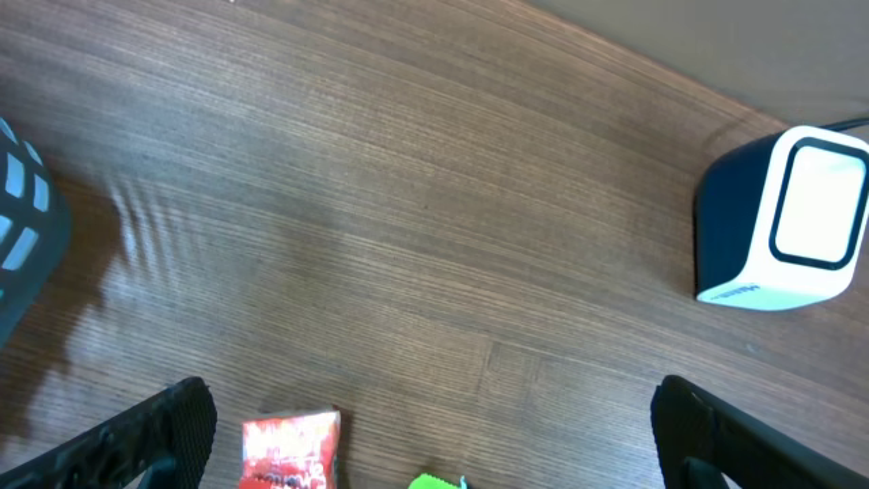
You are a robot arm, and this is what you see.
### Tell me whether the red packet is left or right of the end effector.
left

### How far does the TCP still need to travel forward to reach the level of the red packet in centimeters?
9.4 centimeters in the pointing direction.

